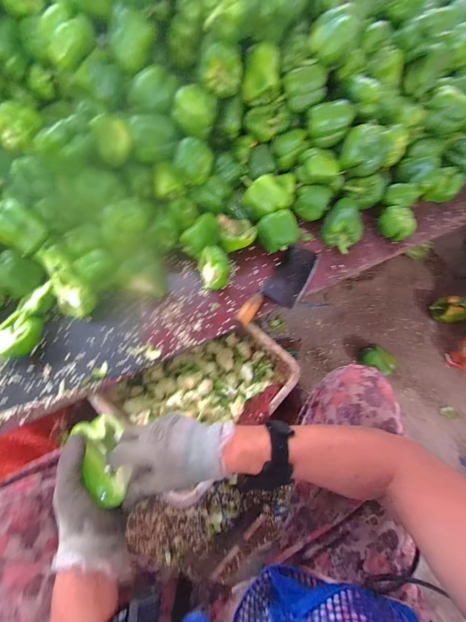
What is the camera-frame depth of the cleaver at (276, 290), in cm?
60.7
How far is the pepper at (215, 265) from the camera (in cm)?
60.8
